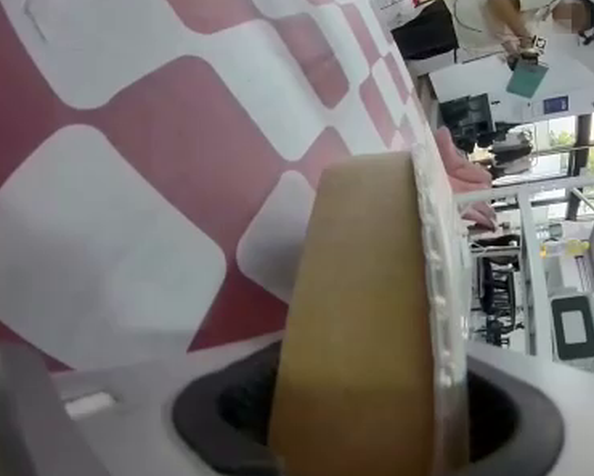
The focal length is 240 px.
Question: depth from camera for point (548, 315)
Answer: 0.56 m

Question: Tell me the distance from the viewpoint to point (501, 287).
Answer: 1.87 m

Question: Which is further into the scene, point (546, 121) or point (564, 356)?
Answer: point (546, 121)

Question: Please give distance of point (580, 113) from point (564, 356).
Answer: 5.61 m

